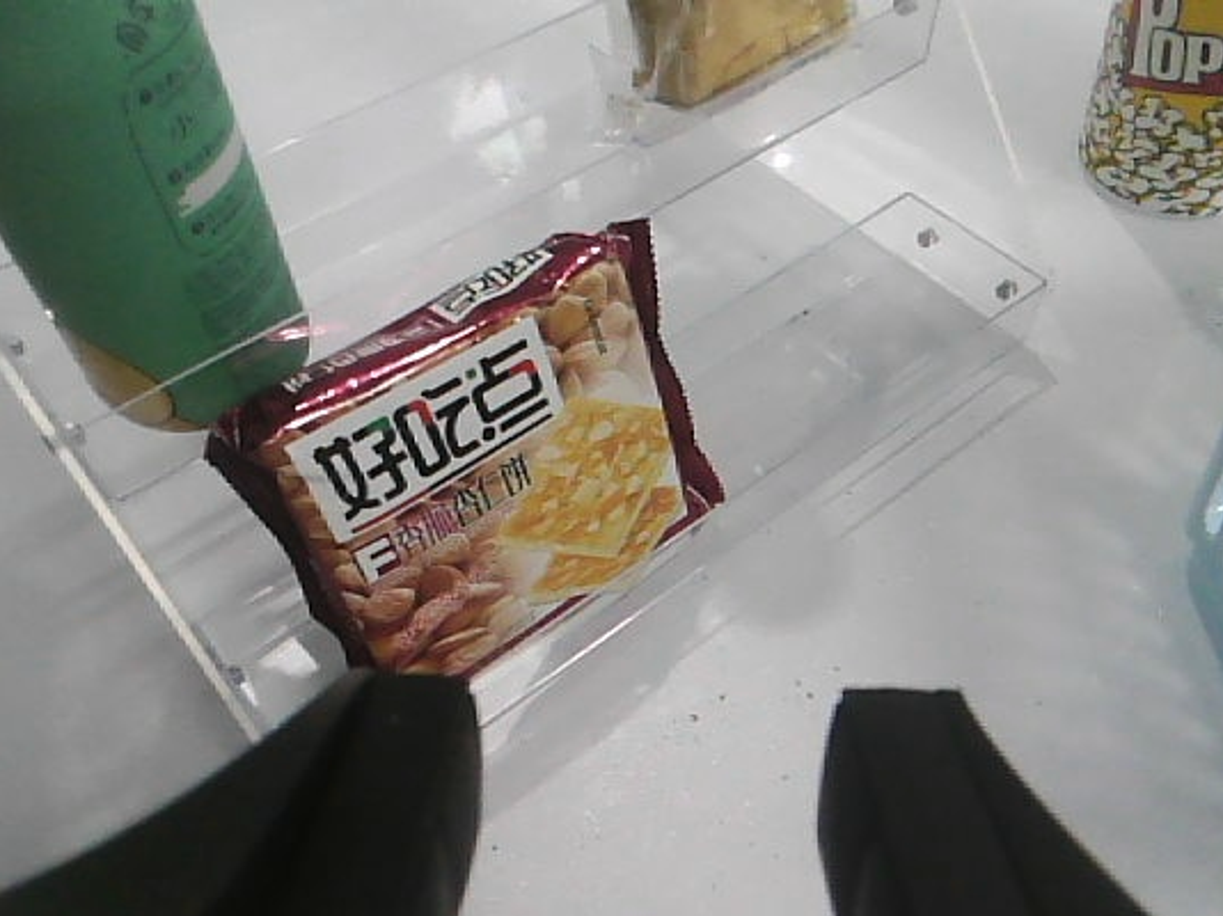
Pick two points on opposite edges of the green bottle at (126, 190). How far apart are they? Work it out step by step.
Physical size ≈ 6.2 cm
Edge pixels: (3, 235), (244, 148)
Size in pixels = sqrt((244 - 3)^2 + (235 - 148)^2) = 256 px
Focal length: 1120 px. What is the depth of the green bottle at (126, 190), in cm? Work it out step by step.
Distance from the camera = focal length * physical size / size in pixels = 1120 * 6.2 / 256 = 27.1 cm
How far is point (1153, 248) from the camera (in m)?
0.519
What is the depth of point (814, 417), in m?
0.463
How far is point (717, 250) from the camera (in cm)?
52.7
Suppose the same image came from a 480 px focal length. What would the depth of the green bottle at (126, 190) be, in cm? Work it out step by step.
Distance from the camera = focal length * physical size / size in pixels = 480 * 6.2 / 256 = 11.6 cm
